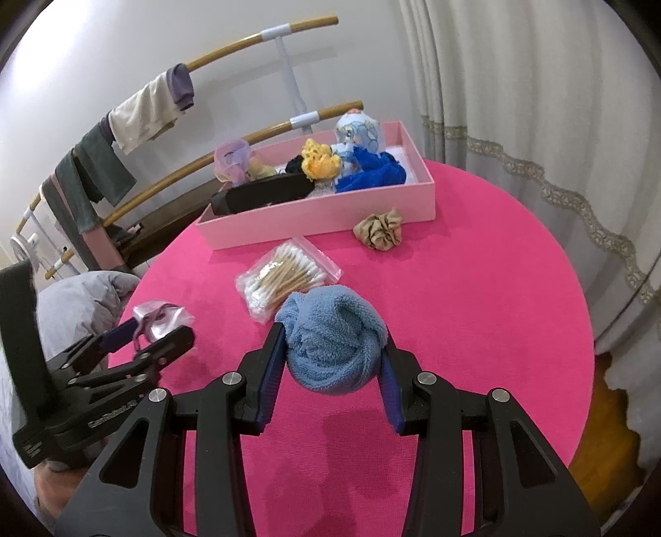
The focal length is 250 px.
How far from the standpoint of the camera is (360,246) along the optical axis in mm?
259

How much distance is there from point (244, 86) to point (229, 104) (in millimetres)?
131

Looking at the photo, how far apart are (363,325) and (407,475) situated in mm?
115

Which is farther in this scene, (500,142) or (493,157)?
(493,157)

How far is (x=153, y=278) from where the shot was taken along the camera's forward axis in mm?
327

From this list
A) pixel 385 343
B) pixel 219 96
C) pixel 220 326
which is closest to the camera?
pixel 385 343

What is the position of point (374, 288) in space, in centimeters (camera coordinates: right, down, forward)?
(4.1, 1.8, 22.0)

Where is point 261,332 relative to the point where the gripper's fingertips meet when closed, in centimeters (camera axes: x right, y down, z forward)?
(-5.9, 2.1, 8.7)

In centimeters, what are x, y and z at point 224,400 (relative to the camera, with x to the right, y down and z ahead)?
(-3.1, 3.9, 6.4)

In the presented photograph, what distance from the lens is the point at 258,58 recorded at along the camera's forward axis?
97.6cm

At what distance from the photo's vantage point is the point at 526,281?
179 mm

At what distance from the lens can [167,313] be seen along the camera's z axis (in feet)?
0.580

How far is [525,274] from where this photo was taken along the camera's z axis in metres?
0.184

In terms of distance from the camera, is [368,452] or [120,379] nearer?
[120,379]

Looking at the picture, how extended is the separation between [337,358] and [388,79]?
1681mm

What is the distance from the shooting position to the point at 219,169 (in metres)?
0.335

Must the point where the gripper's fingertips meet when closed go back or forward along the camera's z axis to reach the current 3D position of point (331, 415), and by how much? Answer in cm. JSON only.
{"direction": "forward", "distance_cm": 2.6}

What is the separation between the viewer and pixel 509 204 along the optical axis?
0.250m

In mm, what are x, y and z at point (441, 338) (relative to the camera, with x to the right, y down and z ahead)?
(86, 53, 173)

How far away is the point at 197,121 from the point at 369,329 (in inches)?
60.62

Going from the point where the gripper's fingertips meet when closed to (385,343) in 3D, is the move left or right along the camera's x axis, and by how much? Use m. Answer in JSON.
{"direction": "right", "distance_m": 0.021}

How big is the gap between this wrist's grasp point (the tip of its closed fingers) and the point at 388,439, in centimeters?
8.3

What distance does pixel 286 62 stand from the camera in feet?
2.814

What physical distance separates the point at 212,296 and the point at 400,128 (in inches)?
15.62

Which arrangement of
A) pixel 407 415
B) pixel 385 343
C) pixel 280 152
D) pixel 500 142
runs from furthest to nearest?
pixel 500 142 > pixel 280 152 > pixel 385 343 > pixel 407 415

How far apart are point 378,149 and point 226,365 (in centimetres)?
33.5

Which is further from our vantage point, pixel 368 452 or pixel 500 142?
pixel 500 142
